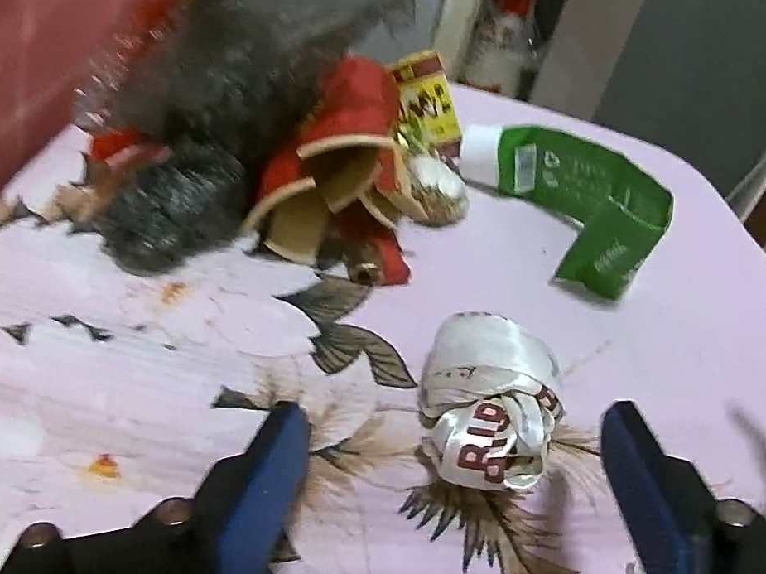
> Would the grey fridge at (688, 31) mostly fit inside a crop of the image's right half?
yes
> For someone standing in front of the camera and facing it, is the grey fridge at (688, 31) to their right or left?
left
